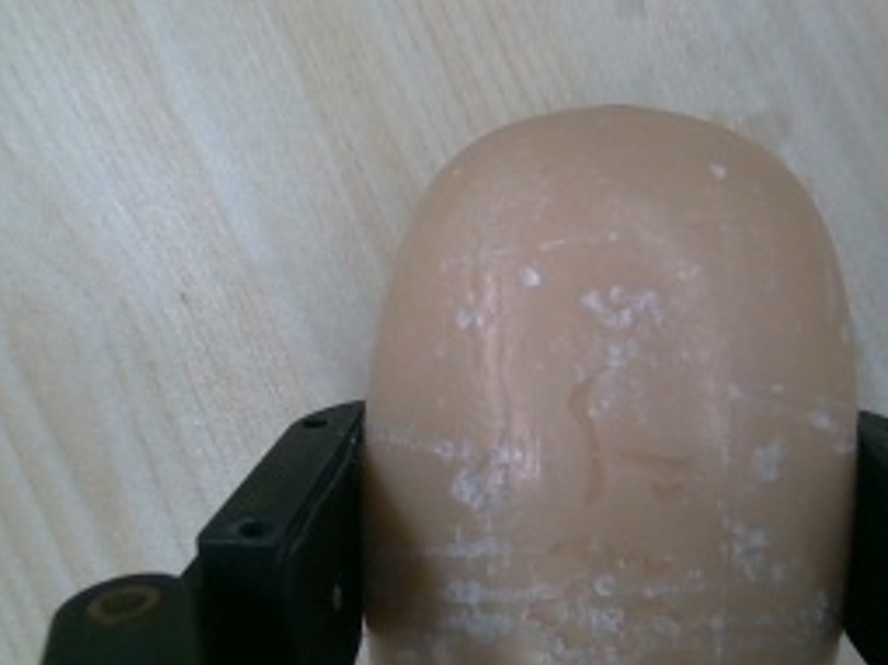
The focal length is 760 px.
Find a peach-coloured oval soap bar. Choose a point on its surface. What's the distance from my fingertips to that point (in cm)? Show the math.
Where the fingertips would meet: at (581, 440), depth: about 11.2 cm
Peach-coloured oval soap bar: at (611, 440), depth: about 7.1 cm
Forward = object depth - fingertip depth = 7.1 - 11.2 = -4.1 cm
Right of the fingertips: about 0.0 cm
Down from the fingertips: about -0.2 cm
Straight-line distance = sqrt(forward^2 + right^2 + down^2) = sqrt((-4.1)^2 + 0.0^2 + (-0.2)^2) = 4.1 cm
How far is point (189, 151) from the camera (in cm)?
11.8
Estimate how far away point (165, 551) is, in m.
0.120
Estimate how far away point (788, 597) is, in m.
0.076
